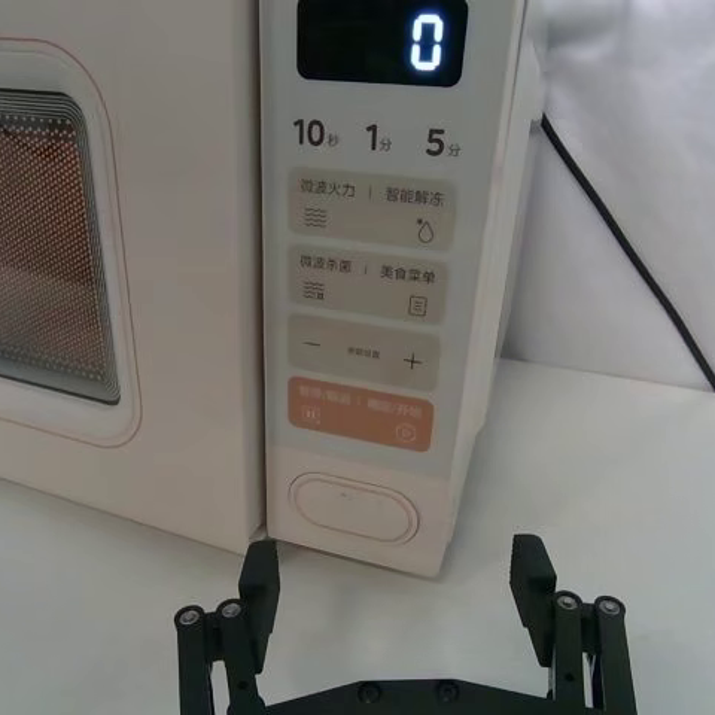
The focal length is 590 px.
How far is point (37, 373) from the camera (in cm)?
28.4
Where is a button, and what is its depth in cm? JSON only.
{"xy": [329, 502], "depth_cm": 25.5}
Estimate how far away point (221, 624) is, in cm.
14.9
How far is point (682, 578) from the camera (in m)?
0.283
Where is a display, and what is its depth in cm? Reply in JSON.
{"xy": [353, 40], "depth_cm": 18.0}
